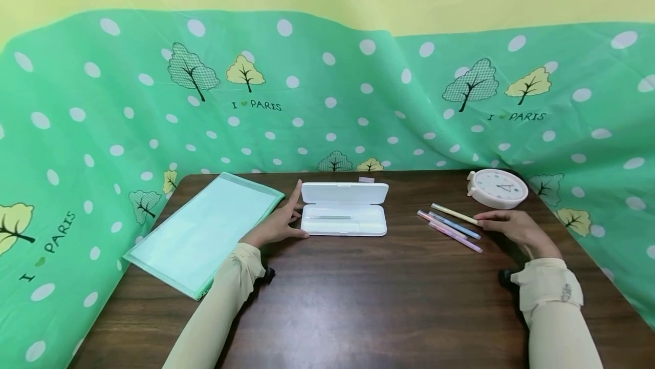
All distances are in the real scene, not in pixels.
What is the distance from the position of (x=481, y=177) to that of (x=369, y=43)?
50.2 cm

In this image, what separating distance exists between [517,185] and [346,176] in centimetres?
44.6

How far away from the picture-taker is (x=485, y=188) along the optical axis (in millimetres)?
617

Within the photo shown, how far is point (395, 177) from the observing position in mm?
687

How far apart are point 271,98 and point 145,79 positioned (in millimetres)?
260

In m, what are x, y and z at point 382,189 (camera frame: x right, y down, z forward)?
(0.151, 0.011, 0.572)

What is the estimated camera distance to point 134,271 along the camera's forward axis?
0.522m

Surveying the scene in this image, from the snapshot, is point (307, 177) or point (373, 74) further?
point (307, 177)

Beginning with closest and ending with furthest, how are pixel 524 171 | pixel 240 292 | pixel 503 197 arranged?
1. pixel 240 292
2. pixel 503 197
3. pixel 524 171

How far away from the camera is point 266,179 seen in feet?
2.351

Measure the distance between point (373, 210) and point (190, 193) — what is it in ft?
1.671

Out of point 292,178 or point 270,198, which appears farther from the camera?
point 292,178

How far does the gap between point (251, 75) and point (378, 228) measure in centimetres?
46.3

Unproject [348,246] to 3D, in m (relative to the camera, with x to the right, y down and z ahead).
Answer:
(0.067, 0.155, 0.545)

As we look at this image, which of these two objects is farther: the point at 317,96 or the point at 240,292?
the point at 317,96

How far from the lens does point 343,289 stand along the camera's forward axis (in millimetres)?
478

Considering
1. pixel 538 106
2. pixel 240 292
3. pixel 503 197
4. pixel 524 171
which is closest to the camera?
pixel 240 292

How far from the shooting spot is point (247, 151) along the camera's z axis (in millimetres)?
659

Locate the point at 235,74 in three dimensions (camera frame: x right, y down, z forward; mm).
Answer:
(-171, -251, 490)

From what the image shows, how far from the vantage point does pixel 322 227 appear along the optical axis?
0.576 metres

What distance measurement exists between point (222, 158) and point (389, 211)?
1.600 feet

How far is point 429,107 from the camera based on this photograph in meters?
0.506

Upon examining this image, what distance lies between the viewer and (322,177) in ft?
2.450
